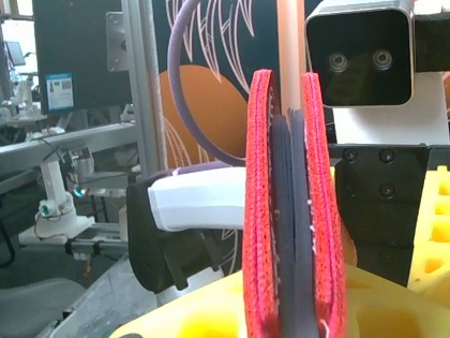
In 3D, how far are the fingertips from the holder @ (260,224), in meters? approx. 0.032 m
